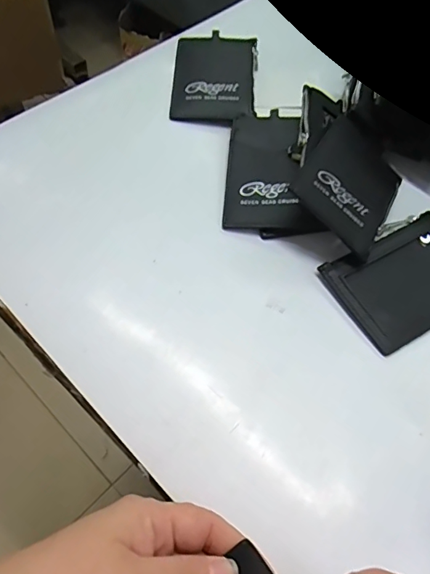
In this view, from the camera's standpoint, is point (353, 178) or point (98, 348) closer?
point (98, 348)

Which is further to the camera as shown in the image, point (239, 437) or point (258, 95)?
point (258, 95)

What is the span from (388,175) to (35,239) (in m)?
0.277

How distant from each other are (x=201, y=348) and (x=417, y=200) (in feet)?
0.696

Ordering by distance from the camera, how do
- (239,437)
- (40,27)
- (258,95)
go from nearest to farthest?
1. (239,437)
2. (258,95)
3. (40,27)

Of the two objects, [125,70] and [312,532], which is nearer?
[312,532]

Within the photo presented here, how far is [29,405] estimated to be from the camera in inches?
41.42

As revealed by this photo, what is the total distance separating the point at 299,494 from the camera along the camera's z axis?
247mm

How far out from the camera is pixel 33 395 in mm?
1058

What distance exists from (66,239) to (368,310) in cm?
21.5

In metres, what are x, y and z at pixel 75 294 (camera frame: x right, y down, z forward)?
(-0.092, 0.005, 0.302)

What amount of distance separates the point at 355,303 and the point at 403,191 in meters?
0.121

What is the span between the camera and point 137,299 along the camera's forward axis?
0.992 ft

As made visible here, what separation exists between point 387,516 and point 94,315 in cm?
20.5

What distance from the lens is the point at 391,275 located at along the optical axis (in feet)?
1.040

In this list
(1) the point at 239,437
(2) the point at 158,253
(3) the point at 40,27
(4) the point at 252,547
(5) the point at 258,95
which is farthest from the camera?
(3) the point at 40,27

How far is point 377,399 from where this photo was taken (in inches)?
10.89

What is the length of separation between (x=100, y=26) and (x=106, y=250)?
5.812ft

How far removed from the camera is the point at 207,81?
40.4 centimetres

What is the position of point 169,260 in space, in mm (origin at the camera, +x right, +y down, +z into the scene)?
(-32, -19, 323)

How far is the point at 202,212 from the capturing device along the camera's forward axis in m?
0.344

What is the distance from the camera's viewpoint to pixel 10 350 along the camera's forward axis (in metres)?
1.083

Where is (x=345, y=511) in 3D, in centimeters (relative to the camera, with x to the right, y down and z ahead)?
(7.0, 11.9, 24.3)
